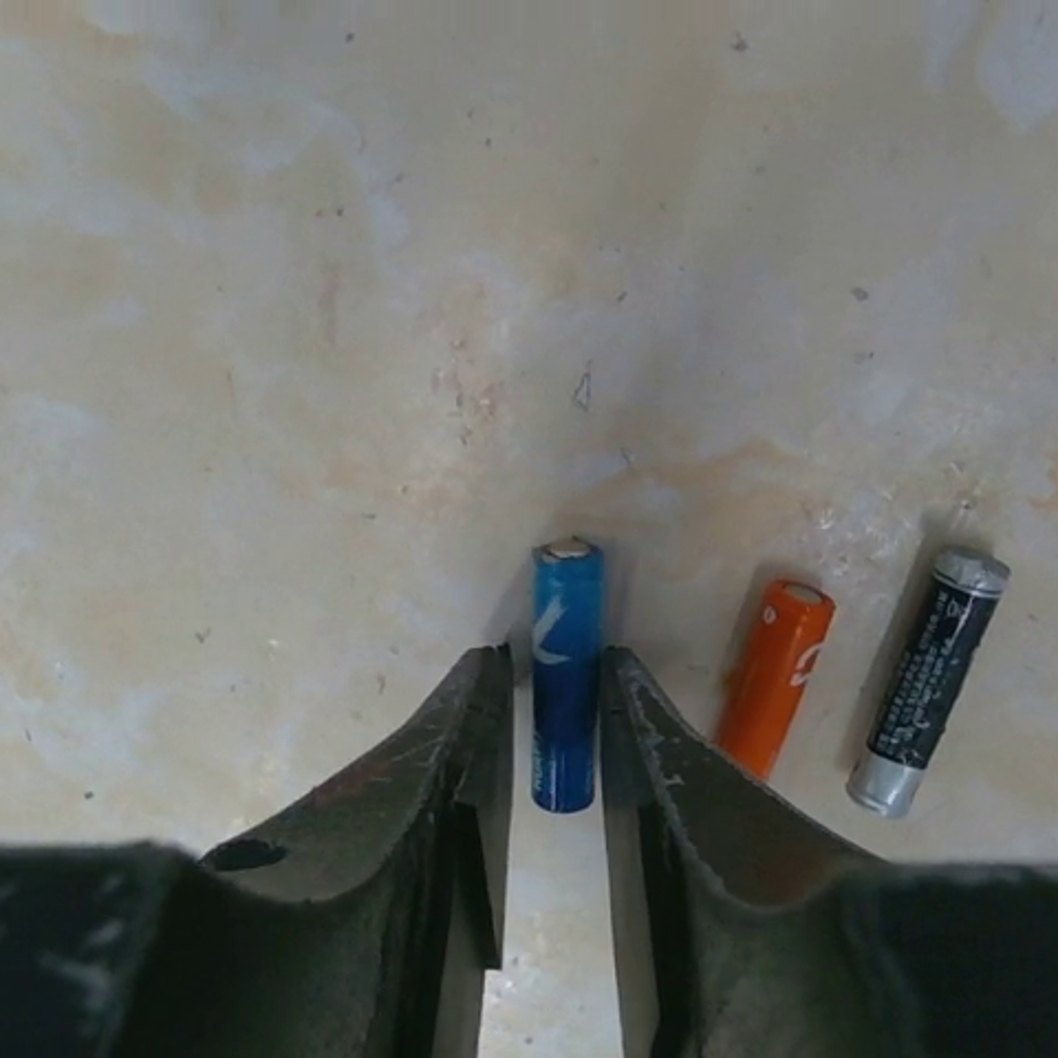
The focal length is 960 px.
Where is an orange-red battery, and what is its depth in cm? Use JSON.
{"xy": [774, 677], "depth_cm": 13.9}
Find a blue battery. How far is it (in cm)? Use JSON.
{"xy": [567, 607], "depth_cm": 14.1}
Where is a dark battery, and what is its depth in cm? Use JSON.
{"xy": [931, 682], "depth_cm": 13.7}
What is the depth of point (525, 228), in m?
0.13
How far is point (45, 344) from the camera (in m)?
0.14
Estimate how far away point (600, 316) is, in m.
0.13
